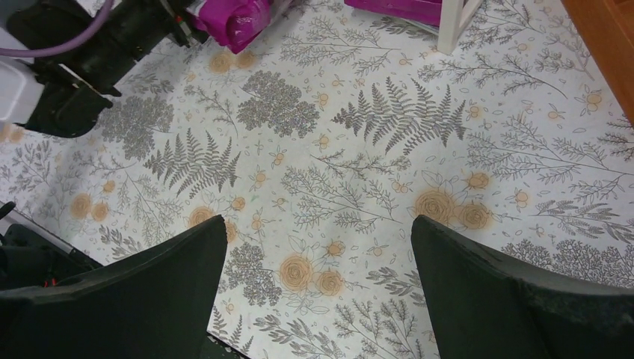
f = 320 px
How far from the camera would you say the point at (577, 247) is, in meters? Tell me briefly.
Relative to the camera, the point at (577, 247) sits at a depth of 0.310 m.
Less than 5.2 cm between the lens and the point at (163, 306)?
no
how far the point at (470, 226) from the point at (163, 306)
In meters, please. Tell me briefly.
The estimated distance from the point at (163, 306) to the point at (470, 226) is 0.321 m.
